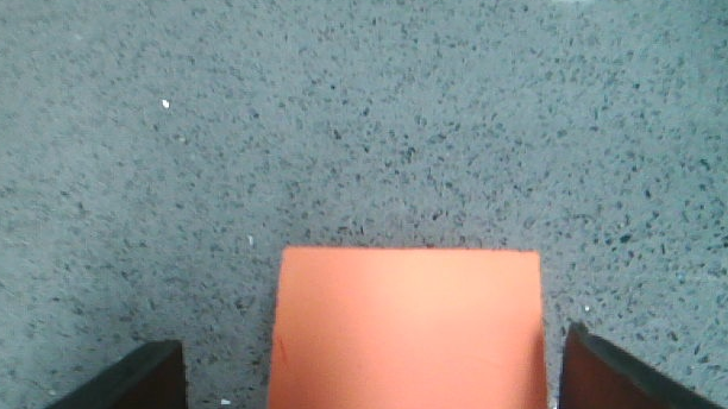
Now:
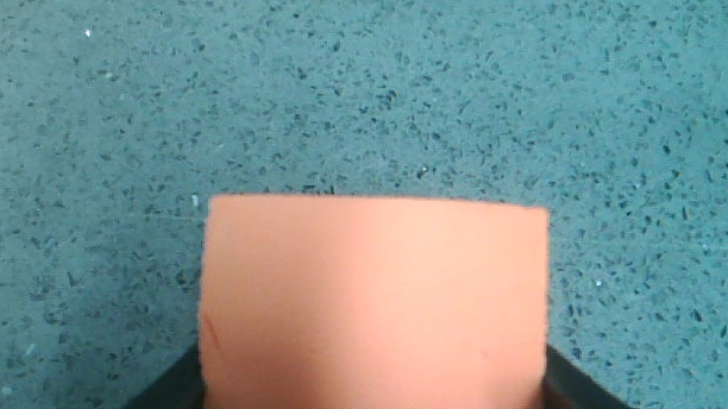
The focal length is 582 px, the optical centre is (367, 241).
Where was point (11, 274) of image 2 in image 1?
[105, 300]
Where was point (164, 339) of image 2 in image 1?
[226, 353]
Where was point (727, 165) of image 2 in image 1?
[701, 207]
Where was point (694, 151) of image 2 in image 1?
[671, 195]
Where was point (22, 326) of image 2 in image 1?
[112, 342]
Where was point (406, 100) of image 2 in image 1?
[423, 155]
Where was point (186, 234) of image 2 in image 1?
[243, 268]
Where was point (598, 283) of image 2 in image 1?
[587, 308]
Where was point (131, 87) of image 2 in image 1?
[200, 148]
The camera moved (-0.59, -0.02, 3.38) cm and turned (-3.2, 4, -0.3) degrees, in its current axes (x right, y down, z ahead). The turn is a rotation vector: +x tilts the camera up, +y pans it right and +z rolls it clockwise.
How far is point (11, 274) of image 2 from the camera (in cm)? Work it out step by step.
Match in image 1: (105, 300)
Lens distortion: small
Corrected for the turn = (105, 300) rotated by (3.2, -4, 0.3) degrees = (55, 267)
Parallax in x = 55 - 11 = 44 px
Pixels from centre = 55 - 367 = -312 px
Depth = (focal length × move right - pixels from centre × move ahead) / parallax = (582 × (-0.59) - (-312) × 3.38) / 44 = (-343.38 - (-1054.56)) / 44 = 711.18 / 44 = 16.2 cm
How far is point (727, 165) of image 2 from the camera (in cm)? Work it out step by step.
Match in image 1: (701, 207)
Lens distortion: small
Corrected for the turn = (701, 207) rotated by (3.2, -4, 0.3) degrees = (651, 178)
Parallax in x = 651 - 727 = -76 px
Pixels from centre = 651 - 367 = 284 px
Depth = (focal length × move right - pixels from centre × move ahead) / parallax = (582 × (-0.59) - 284 × 3.38) / (-76) = (-343.38 - 959.92) / (-76) = -1303.3 / (-76) = 17.1 cm
